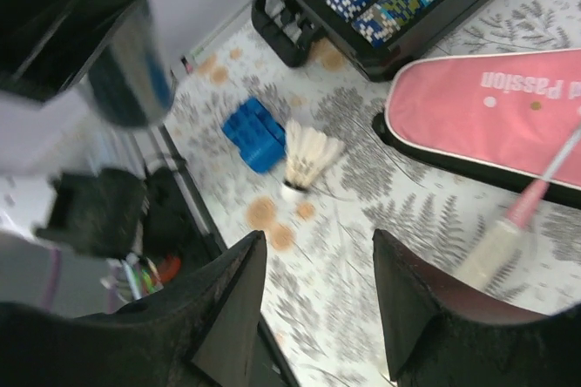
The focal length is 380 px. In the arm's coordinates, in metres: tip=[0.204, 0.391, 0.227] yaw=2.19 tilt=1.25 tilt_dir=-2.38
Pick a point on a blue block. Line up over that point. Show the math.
Blue block: pixel (254, 134)
Spot straight below the gripper: (413, 289)
Error right in the picture ≈ -0.151 m
Error up in the picture ≈ 0.167 m
Picture right, in the arm's axes = (cos(yaw), sin(yaw)) = (cos(2.19), sin(2.19)) = (-0.580, 0.814)
Picture up, in the arm's axes = (-sin(yaw), cos(yaw)) = (-0.814, -0.580)
Move = error right · picture right + error up · picture up = -0.151 · (-0.580, 0.814) + 0.167 · (-0.814, -0.580) = (-0.048, -0.220) m
Goal = tip + move = (0.204, 0.391) + (-0.048, -0.220) = (0.156, 0.171) m
Length of the move = √((-0.048)² + (-0.220)²) = 0.225 m
Lined up before moving (within 0.02 m)? 0.225 ≥ 0.02, so no
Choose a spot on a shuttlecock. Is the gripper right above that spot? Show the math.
Shuttlecock: pixel (307, 158)
Spot straight below the gripper: (413, 289)
Error right in the picture ≈ -0.089 m
Error up in the picture ≈ 0.128 m
Picture right, in the arm's axes = (cos(yaw), sin(yaw)) = (cos(2.19), sin(2.19)) = (-0.580, 0.814)
Picture up, in the arm's axes = (-sin(yaw), cos(yaw)) = (-0.814, -0.580)
Move = error right · picture right + error up · picture up = -0.089 · (-0.580, 0.814) + 0.128 · (-0.814, -0.580) = (-0.053, -0.147) m
Goal = tip + move = (0.204, 0.391) + (-0.053, -0.147) = (0.151, 0.244) m
Length of the move = √((-0.053)² + (-0.147)²) = 0.156 m
Lined up (within 0.02 m)? 0.156 ≥ 0.02, so no
